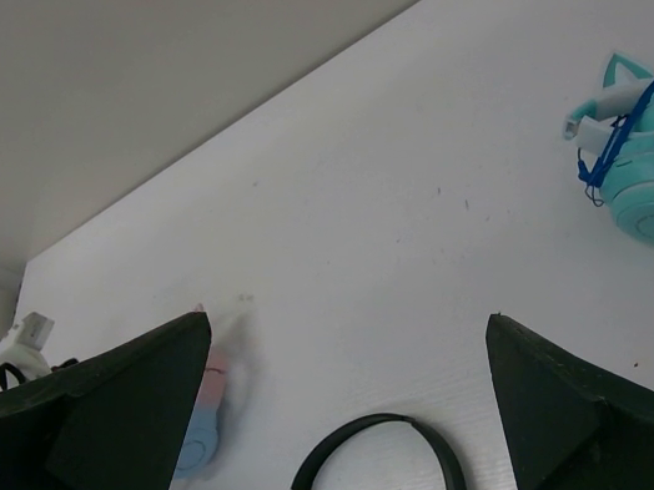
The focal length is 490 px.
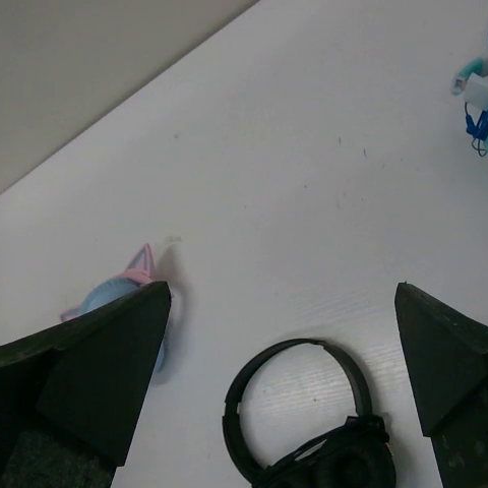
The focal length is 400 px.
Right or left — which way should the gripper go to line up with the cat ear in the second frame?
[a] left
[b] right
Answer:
[a]
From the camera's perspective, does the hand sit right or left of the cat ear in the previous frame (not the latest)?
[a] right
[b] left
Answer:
[b]
